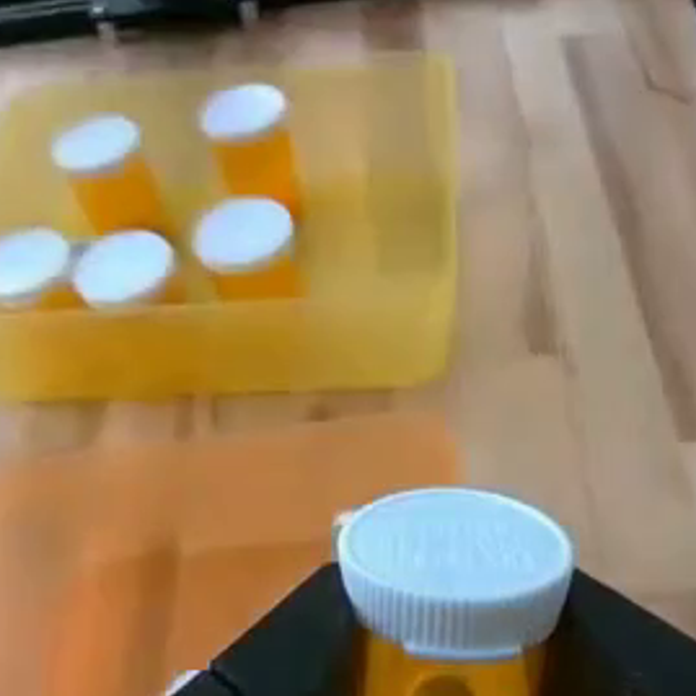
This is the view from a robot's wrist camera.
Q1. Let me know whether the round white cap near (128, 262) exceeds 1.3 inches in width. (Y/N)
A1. Y

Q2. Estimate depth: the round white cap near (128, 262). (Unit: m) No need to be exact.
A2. around 0.38 metres

